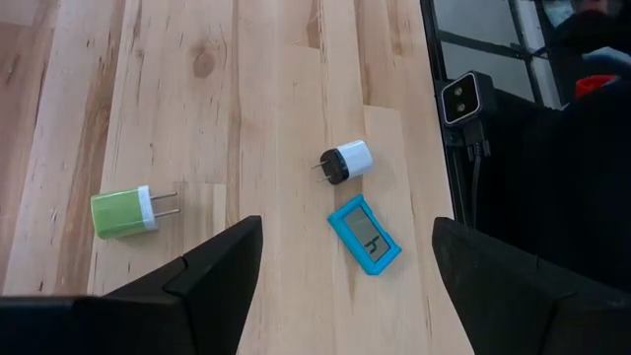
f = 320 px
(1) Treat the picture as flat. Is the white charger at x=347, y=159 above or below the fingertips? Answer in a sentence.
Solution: The white charger at x=347, y=159 appears above the fingertips in the picture.
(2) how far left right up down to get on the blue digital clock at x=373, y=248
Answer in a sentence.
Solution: The end effector points straight at the blue digital clock at x=373, y=248 after shifting 3.7 cm right and 9.4 cm down.
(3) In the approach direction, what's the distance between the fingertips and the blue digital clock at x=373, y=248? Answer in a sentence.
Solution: Along the tool axis, the blue digital clock at x=373, y=248 sits beyond the tool tip by 14.3 cm.
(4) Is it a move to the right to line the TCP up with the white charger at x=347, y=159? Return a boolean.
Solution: true
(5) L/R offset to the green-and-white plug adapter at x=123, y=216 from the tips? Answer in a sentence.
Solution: The side-to-side move that centers the gripper on the green-and-white plug adapter at x=123, y=216 is 13.5 cm left.
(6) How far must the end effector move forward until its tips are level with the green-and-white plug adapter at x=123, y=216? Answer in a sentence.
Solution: Looking down the gripper's axis, the fingertips are behind the green-and-white plug adapter at x=123, y=216 by 8.6 cm.
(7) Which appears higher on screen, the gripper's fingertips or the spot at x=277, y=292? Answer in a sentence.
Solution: The gripper's fingertips are higher in the image.
